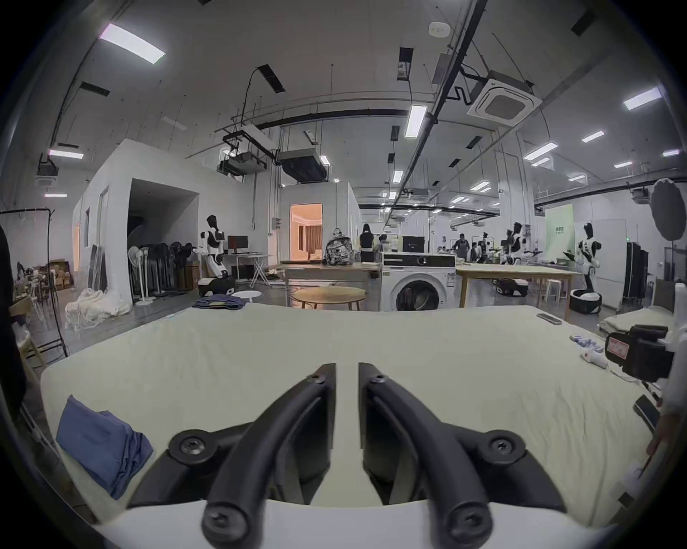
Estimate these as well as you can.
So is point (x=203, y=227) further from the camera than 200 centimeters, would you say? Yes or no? yes
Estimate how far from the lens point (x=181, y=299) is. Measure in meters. 3.089 meters
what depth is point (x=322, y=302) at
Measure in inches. 67.4 inches
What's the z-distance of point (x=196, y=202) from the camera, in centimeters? 394.3 centimeters
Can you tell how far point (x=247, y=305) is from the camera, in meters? 1.040 meters
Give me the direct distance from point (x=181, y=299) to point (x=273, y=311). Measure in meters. 3.492 meters
